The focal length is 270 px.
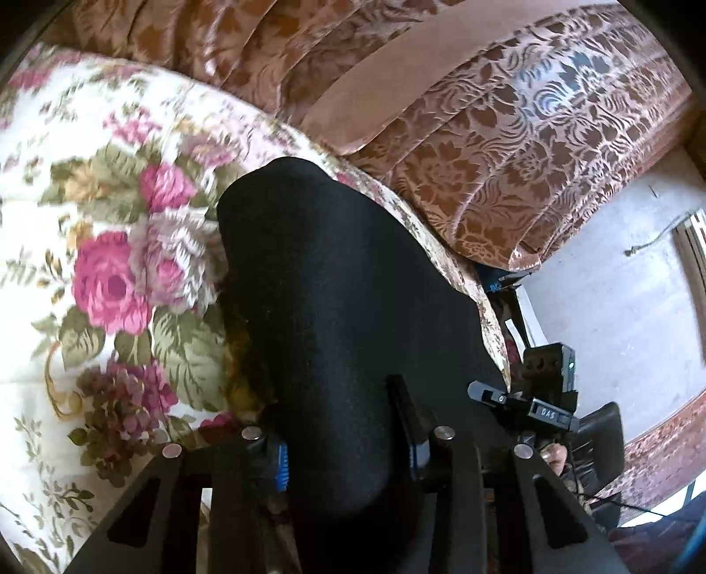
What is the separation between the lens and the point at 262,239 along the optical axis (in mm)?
117

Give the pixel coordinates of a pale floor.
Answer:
(618, 287)

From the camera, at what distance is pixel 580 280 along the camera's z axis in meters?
1.09

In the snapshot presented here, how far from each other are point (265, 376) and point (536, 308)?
5.059 feet

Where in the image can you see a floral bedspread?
[88,212]

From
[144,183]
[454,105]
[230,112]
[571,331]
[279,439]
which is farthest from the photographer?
[571,331]

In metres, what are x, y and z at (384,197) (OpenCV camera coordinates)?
(0.078, -0.234, 0.540)

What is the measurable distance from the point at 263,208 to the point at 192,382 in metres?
0.10

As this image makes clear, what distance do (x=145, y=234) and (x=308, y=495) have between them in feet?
0.52

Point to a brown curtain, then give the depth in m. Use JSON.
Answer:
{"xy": [508, 155], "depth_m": 0.451}

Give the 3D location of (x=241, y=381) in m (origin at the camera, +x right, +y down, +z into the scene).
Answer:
(-0.060, 0.042, 0.142)

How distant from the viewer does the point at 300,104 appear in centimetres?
35.5

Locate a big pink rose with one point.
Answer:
[110,283]

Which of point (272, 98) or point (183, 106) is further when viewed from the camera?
point (272, 98)

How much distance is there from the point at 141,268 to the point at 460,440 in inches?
6.64

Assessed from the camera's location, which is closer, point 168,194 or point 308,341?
point 308,341

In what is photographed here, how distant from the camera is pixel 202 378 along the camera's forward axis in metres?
0.12

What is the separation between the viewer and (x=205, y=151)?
0.19 meters

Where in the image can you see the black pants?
(349, 283)

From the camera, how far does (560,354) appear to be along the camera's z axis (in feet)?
0.81

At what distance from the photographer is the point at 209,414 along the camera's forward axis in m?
0.12

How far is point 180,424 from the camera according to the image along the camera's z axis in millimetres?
105
